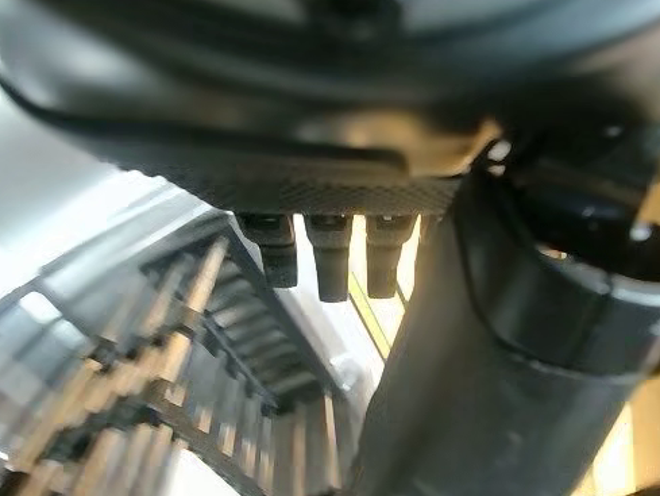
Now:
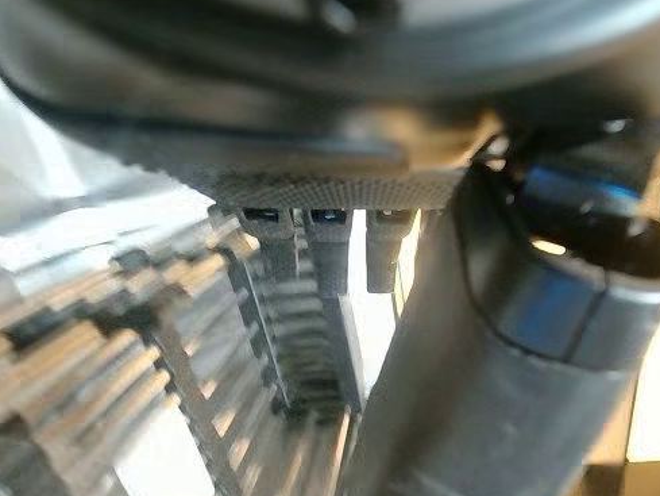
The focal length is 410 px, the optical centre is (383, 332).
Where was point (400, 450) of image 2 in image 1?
on the gripper
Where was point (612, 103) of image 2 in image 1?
on the gripper
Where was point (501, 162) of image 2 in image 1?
on the gripper
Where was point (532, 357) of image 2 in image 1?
on the gripper
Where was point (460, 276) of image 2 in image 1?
on the gripper
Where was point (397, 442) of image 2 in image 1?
on the gripper
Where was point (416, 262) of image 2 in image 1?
on the gripper
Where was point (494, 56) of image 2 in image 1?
on the gripper
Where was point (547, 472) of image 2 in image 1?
on the gripper
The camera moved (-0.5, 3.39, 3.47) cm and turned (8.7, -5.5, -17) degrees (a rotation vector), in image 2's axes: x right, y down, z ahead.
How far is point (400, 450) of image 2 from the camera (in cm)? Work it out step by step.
In image 1: it moves with the camera, so can't triangulate
Estimated depth ~ 6.3 cm
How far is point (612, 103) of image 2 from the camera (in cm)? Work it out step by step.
In image 1: it moves with the camera, so can't triangulate
Estimated depth ~ 4.8 cm
